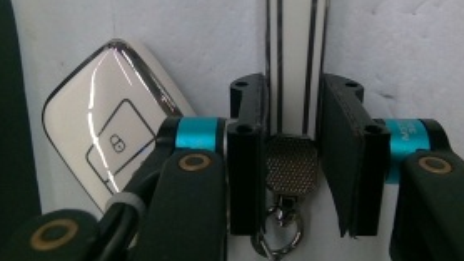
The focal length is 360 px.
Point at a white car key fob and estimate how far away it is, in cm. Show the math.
Location: (109, 106)
Endpoints: (66, 161), (160, 67)
Size in the image = √((160 - 66)² + (161 - 67)²) = 133 px
Real size ≈ 4.0 cm
Depth = focal length × real size / size in the image = 360 × 4.0 / 133 = 10.8 cm
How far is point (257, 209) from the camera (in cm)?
7.6
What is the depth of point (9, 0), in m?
0.124
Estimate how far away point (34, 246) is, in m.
0.052
